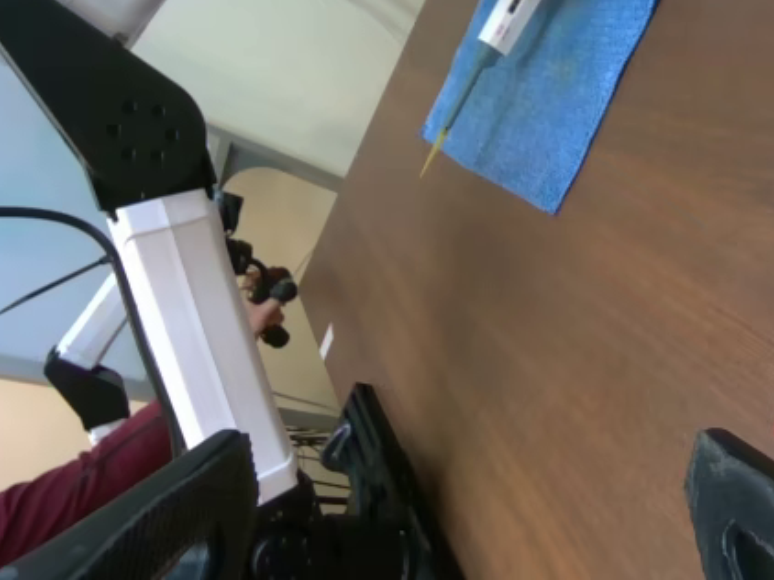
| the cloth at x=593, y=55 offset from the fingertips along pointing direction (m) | 0.429 |
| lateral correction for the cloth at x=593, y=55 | right |
